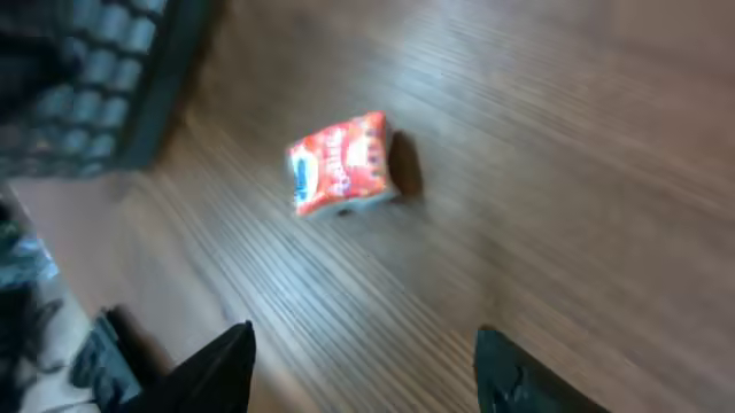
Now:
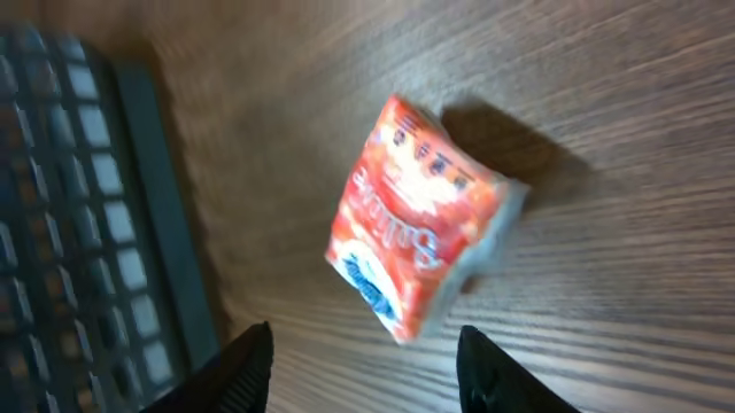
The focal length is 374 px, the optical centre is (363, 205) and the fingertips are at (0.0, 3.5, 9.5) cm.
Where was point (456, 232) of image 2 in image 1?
[358, 189]
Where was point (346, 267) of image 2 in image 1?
[298, 162]
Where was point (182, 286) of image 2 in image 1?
[166, 76]
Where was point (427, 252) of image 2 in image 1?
[341, 187]
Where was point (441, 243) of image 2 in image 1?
[349, 188]
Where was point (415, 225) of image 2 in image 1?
[346, 173]
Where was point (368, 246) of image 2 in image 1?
[317, 162]
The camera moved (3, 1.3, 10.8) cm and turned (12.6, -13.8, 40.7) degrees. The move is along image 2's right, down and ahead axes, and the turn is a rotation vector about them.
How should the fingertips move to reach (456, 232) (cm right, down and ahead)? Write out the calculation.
In image 1: (358, 189)
Lens distortion: small, but the parallax is too slight for a reliable depth
Depth by eye ≈ 10.5 cm
Right of the camera = (x − centre x) × depth / focal length = (456 − 363) × 10.5 / 374 = 2.6 cm
Down from the camera = (y − centre y) × depth / focal length = (232 − 205) × 10.5 / 374 = 0.8 cm
From the fingertips = (right, down, depth) − fingertips = (2.6, 0.8, 10.5) − (0.0, 3.5, 9.5) = (2.6, -2.7, 1.0) cm
Between the fingers? no
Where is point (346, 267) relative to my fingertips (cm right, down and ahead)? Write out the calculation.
In image 1: (298, 162)
Lens distortion: small
Without the rotation = (298, 162) rotated by (-12.6, 13.8, -40.7) degrees = (398, 260)
Parallax in x = 398 − 346 = 52 px
Pixels from centre = 398 − 363 = 35 px
Depth = (focal length × move right − pixels from centre × move ahead) / parallax = (374 × 3 − 35 × 10.8) / 52 = (1122 − 378) / 52 = 744 / 52 = 14.3 cm
Right of the camera = (x − centre x) × depth / focal length = (346 − 363) × 14.3 / 374 = -0.7 cm
Down from the camera = (y − centre y) × depth / focal length = (267 − 205) × 14.3 / 374 = 2.4 cm
From the fingertips = (right, down, depth) − fingertips = (-0.7, 2.4, 14.3) − (0.0, 3.5, 9.5) = (-0.7, -1.1, 4.8) cm
Between the fingers? no
